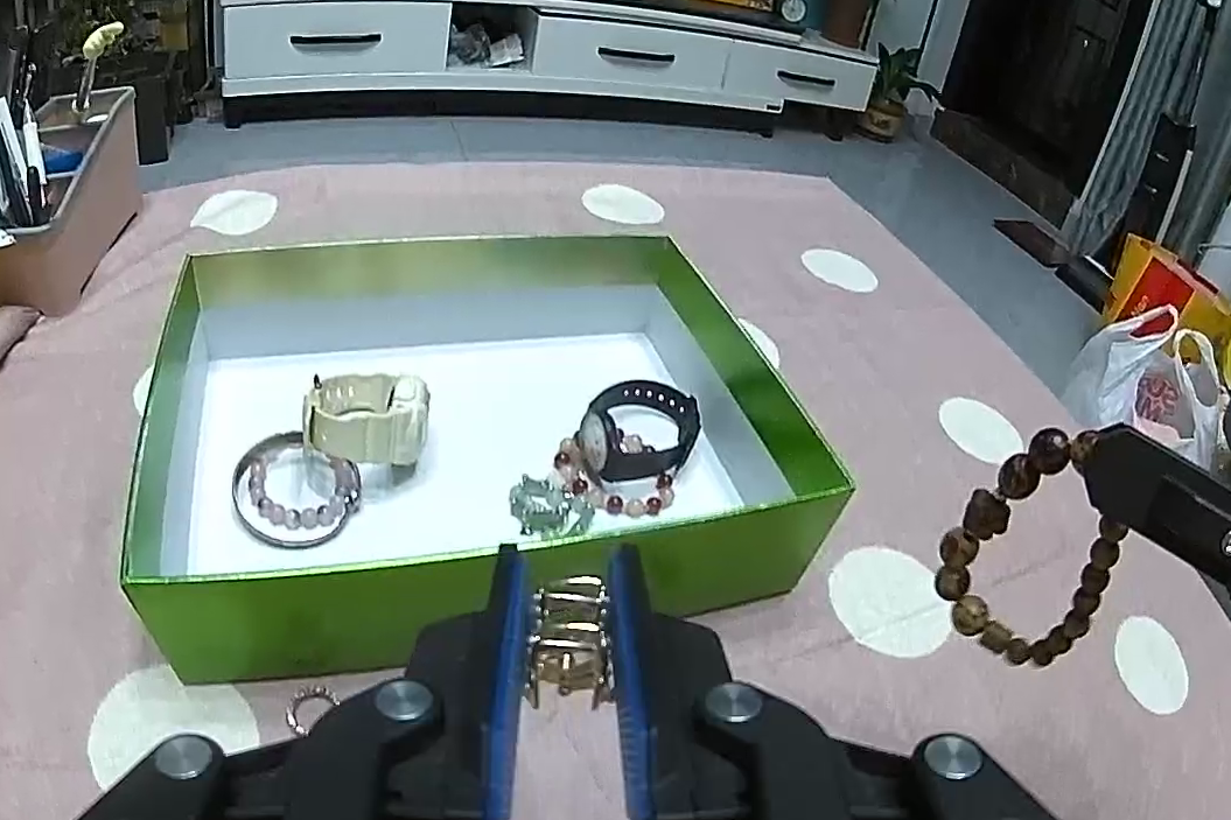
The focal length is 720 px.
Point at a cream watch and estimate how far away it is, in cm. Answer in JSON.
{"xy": [365, 418], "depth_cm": 30.8}
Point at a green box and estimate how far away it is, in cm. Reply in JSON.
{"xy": [502, 308], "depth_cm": 41.5}
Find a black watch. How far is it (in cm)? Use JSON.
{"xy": [606, 460], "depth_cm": 34.0}
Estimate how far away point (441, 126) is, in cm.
186.1
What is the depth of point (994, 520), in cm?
14.8
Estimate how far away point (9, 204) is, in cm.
36.5
